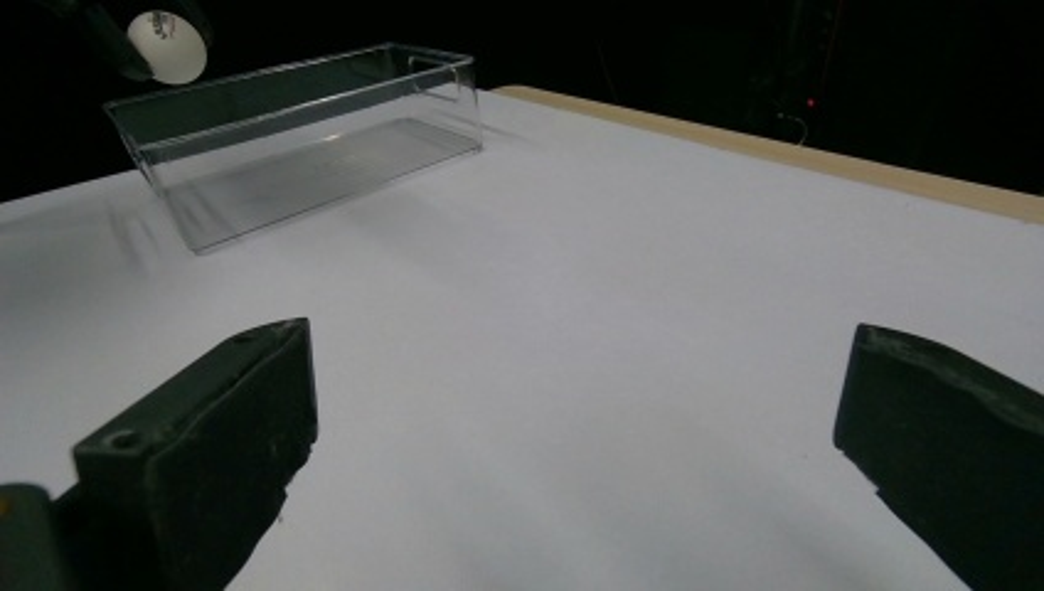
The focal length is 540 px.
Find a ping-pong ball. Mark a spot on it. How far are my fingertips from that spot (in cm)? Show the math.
Where the fingertips would meet: pixel (563, 326), depth ≈ 11.2 cm
Ping-pong ball: pixel (163, 38), depth ≈ 31.2 cm
Forward = object depth − fingertip depth = 31.2 − 11.2 = 20.0 cm
Right of the fingertips ≈ -21.9 cm
Down from the fingertips ≈ -15.8 cm
Total distance = √(forward² + right² + down²) = √(20.0² + (-21.9)² + (-15.8)²) = 33.6 cm
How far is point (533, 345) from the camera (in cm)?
25.9
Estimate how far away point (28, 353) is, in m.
0.296
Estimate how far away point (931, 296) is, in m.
0.261
